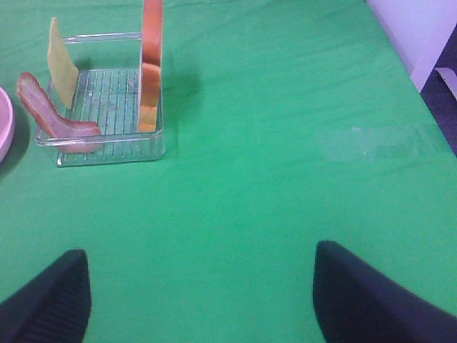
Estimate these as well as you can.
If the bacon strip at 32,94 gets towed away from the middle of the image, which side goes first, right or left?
Left
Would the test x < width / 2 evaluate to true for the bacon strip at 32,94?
Yes
